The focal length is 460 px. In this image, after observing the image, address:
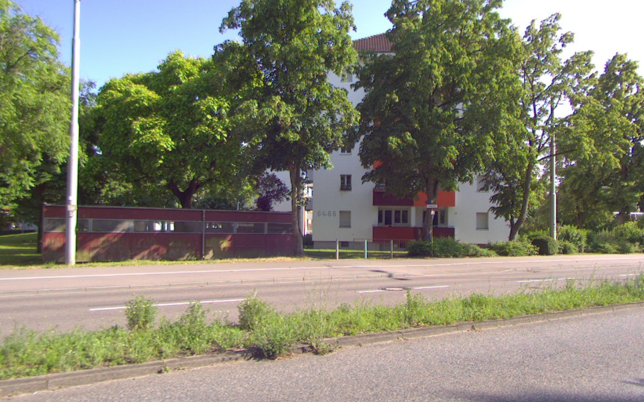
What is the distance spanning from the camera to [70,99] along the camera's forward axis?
16.0 metres

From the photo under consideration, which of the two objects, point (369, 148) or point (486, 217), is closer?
point (369, 148)

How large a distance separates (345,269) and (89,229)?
10630 mm

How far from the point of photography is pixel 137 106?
2697 centimetres

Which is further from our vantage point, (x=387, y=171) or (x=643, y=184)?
(x=643, y=184)

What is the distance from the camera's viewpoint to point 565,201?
54.8 m

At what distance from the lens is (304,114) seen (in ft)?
63.1

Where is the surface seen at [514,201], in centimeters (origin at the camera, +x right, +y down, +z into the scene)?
(1159, 2, 2861)

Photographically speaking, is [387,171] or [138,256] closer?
[138,256]

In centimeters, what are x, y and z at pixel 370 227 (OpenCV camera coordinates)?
(358, 192, 3458)

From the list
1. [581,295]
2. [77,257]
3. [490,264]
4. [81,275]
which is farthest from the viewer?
[490,264]

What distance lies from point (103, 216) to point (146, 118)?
787 centimetres

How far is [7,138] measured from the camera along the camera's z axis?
585 inches

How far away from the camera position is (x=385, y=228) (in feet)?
113

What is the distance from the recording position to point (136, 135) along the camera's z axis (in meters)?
24.5

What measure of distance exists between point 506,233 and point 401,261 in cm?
1218

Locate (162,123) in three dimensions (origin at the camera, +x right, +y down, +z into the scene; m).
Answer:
(-8.69, -4.05, 25.12)

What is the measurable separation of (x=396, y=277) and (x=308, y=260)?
14.9 ft

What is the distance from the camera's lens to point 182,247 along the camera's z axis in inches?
798

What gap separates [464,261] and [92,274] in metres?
14.9

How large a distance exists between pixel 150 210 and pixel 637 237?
33817 millimetres

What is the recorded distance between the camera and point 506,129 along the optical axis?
76.8 feet

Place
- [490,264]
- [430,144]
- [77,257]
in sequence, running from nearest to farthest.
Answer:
[77,257] < [490,264] < [430,144]
